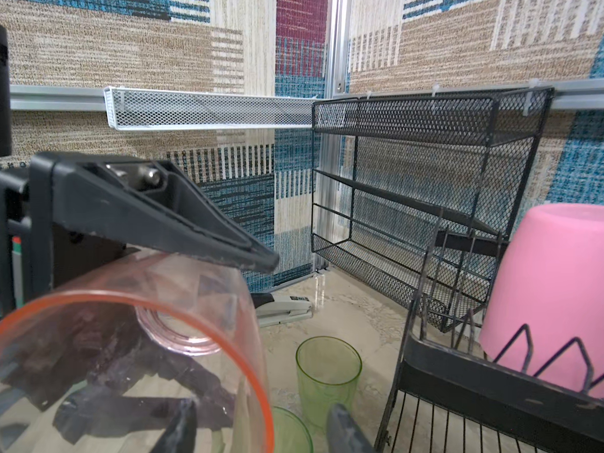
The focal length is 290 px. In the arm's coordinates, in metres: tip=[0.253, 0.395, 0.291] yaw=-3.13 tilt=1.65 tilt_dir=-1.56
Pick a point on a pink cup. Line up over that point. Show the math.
Pink cup: pixel (578, 268)
Going straight down, the gripper lands at: (264, 428)
Gap right in the image ≈ 0.186 m
Gap up in the image ≈ 0.091 m
Image right, in the arm's axes = (cos(yaw), sin(yaw)) = (cos(-3.13), sin(-3.13)) = (-1.000, -0.012)
Image up, in the arm's axes = (-sin(yaw), cos(yaw)) = (0.012, -1.000)
Move = gap right · image right + gap up · image up = 0.186 · (-1.000, -0.012) + 0.091 · (0.012, -1.000) = (-0.185, -0.093) m
Target = tip + move = (0.253, 0.395) + (-0.185, -0.093) = (0.068, 0.302) m
Distance to move = √((-0.185)² + (-0.093)²) = 0.207 m
Lined up to begin with (within 0.02 m)? 0.207 ≥ 0.02, so no
